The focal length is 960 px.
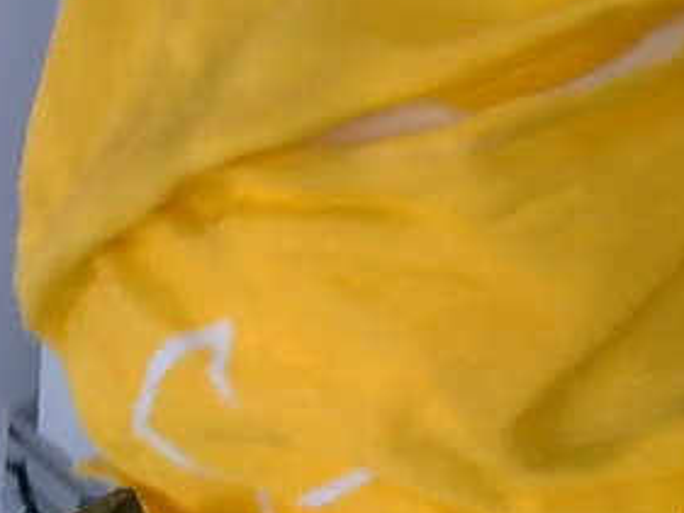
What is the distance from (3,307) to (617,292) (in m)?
0.70

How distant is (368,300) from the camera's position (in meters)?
0.22

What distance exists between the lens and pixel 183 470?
357 mm

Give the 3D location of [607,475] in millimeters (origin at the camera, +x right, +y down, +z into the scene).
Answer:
(60, 49, 207)

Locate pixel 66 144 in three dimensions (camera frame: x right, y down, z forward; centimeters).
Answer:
(-9.8, -3.9, 36.0)

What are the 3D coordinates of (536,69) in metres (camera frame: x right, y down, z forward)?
(0.037, -0.036, 0.185)

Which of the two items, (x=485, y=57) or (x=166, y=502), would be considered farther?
(x=166, y=502)

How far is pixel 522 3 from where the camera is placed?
0.18m

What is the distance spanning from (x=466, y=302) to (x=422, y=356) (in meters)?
0.02

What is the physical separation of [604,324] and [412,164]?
0.05 meters

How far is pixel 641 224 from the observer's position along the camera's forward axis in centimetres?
18.0

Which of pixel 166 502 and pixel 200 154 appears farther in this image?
pixel 166 502

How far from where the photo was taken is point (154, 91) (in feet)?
1.00

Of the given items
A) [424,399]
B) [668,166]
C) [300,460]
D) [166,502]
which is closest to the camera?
[668,166]

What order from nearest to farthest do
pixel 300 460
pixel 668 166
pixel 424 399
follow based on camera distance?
pixel 668 166 < pixel 424 399 < pixel 300 460

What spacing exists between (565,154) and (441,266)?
37mm

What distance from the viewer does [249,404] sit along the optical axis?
27.0 centimetres

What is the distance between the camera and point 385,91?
0.20 meters

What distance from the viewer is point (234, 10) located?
0.904ft

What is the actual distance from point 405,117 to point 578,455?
0.271 ft

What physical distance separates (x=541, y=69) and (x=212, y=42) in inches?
4.83

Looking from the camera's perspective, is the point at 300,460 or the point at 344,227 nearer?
the point at 344,227

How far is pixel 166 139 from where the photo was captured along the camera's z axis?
0.27 meters
